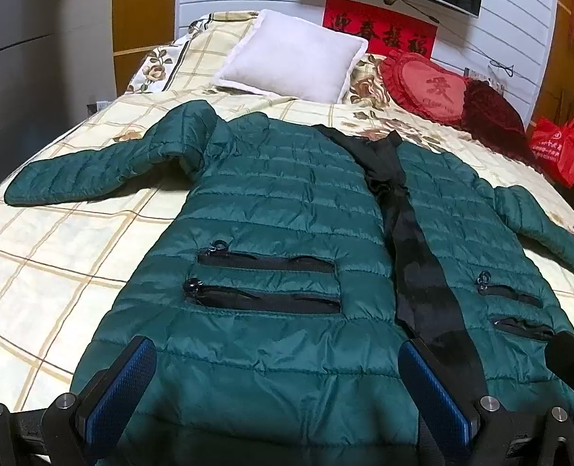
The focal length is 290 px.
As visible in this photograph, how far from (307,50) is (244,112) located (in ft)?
1.333

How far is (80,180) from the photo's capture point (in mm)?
329

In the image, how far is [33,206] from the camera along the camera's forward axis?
31.2 cm

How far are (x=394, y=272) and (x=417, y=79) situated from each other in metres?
1.130

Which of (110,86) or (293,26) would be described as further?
(110,86)

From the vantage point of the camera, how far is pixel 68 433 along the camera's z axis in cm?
4.4

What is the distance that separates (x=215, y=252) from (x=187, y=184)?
165 mm

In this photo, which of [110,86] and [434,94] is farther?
[110,86]

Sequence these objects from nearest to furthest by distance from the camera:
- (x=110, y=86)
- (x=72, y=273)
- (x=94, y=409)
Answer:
(x=94, y=409), (x=72, y=273), (x=110, y=86)

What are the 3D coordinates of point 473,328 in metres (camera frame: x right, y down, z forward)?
(0.154, 0.074, 0.195)

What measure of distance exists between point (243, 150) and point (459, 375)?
0.368 m

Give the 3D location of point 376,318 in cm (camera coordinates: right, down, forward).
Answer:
(6.2, 5.7, 18.9)

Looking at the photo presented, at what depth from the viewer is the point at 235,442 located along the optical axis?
121mm

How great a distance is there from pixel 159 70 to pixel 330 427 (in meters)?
1.086

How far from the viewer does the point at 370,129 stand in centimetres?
64.1

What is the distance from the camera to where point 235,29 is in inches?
34.24

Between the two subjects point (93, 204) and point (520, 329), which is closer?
point (520, 329)

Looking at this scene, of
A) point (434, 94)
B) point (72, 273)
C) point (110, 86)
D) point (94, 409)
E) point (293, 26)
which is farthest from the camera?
point (110, 86)

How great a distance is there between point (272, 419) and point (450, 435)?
0.099 meters

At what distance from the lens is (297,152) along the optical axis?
41.2 centimetres

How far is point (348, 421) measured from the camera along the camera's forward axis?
0.129 meters

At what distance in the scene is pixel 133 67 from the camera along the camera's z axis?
1.100 meters

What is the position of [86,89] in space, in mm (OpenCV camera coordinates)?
(-1078, -829, 1185)
